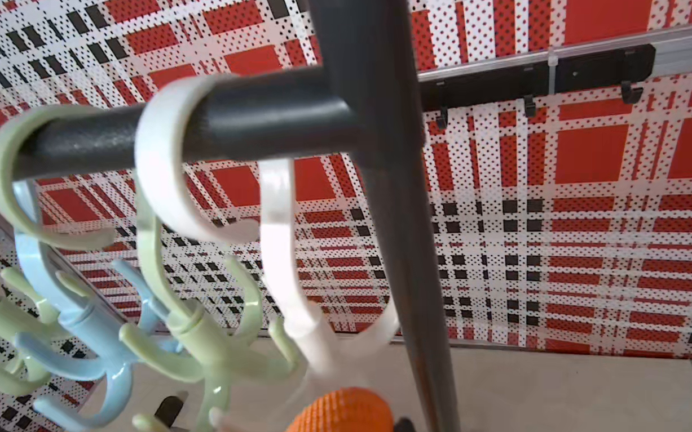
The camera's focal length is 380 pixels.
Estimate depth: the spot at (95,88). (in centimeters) 54.3 centimeters
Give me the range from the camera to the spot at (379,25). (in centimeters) 6.9 centimeters
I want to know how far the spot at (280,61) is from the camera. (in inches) 17.4 inches
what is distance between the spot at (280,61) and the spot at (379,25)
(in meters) 0.402 meters
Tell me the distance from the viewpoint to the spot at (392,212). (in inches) 3.7 inches
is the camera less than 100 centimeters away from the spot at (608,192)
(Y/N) Y
